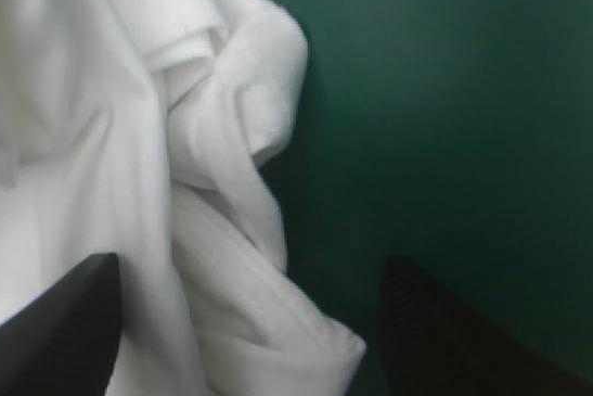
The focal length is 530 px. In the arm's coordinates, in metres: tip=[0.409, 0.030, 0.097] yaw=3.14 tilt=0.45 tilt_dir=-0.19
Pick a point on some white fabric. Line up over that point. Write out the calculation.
White fabric: pixel (98, 94)
Where the gripper would land: (251, 294)
Offset right in the image ≈ -0.035 m
Offset up in the image ≈ 0.044 m
Image right, in the arm's axes = (cos(yaw), sin(yaw)) = (cos(3.14), sin(3.14)) = (-1.000, 0.002)
Image up, in the arm's axes = (-sin(yaw), cos(yaw)) = (-0.002, -1.000)
Move = offset right × image right + offset up × image up = -0.035 × (-1.000, 0.002) + 0.044 × (-0.002, -1.000) = (0.035, -0.044) m
Goal = tip + move = (0.409, 0.030) + (0.035, -0.044) = (0.444, -0.014) m
Length of the move = √(0.035² + (-0.044)²) = 0.056 m
Lined up to begin with (within 0.02 m)? 0.056 ≥ 0.02, so no
